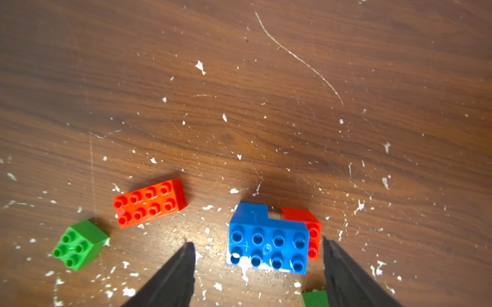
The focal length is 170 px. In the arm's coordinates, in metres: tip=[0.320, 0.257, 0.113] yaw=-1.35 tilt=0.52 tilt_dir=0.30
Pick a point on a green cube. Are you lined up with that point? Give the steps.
Green cube: at (81, 243)
Spot straight below the gripper: (257, 228)
Offset right in the image ≈ -0.178 m
Offset up in the image ≈ -0.030 m
Image right, in the arm's axes = (cos(yaw), sin(yaw)) = (cos(-1.35), sin(-1.35)) = (0.219, -0.976)
Image up, in the arm's axes = (-sin(yaw), cos(yaw)) = (0.976, 0.219)
Move = offset right × image right + offset up × image up = -0.178 × (0.219, -0.976) + (-0.030) × (0.976, 0.219) = (-0.068, 0.167) m
Target = tip + move = (0.320, 0.257) + (-0.068, 0.167) = (0.252, 0.424) m
Length of the move = √((-0.068)² + 0.167²) = 0.180 m
Lined up (within 0.02 m)? 0.180 ≥ 0.02, so no
